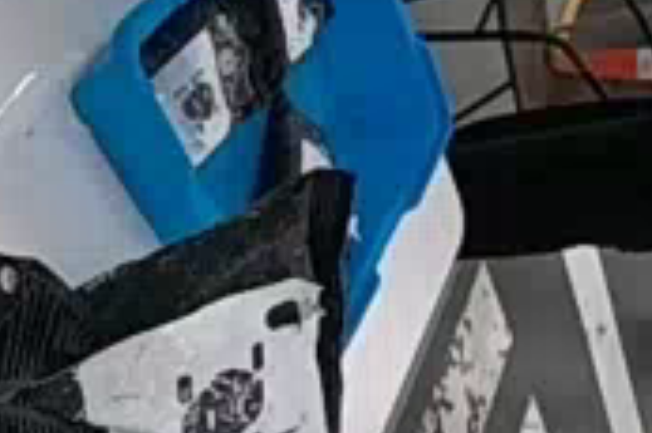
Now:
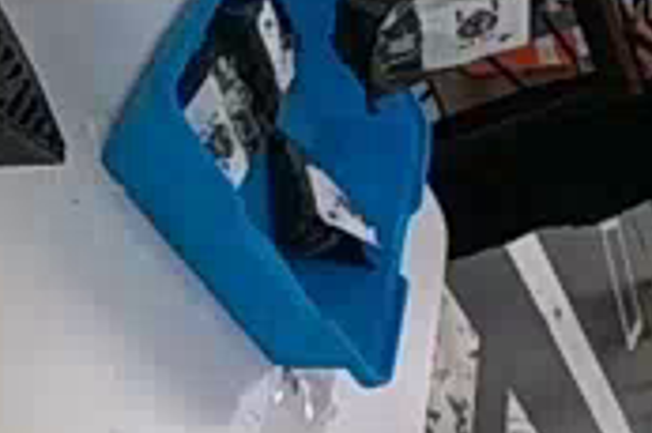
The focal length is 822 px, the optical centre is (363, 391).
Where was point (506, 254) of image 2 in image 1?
[561, 261]
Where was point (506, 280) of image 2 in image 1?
[555, 287]
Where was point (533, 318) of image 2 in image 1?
[574, 330]
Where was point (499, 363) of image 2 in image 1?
[527, 367]
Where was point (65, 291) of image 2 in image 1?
out of view
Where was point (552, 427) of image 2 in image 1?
out of view
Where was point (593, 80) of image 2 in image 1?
out of view
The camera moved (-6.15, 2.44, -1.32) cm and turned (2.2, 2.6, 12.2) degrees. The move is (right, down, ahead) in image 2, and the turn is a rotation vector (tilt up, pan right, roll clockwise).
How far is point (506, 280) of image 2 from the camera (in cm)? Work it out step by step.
In image 1: (555, 287)
Lens distortion: small
With the camera's turn undone = (555, 287) rotated by (-2.2, -2.6, -12.2) degrees = (493, 286)
Parallax in x = 493 - 506 = -13 px
Pixels from centre = 493 - 363 = 130 px
Depth = (focal length * move right - pixels from centre * move ahead) / parallax = (822 * (-6.15) - 130 * (-1.32)) / (-13) = (-5055.3 - (-171.6)) / (-13) = -4883.7 / (-13) = 375.7 cm
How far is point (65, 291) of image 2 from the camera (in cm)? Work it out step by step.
In image 1: out of view, so can't triangulate
Estimated depth ≈ 40.9 cm
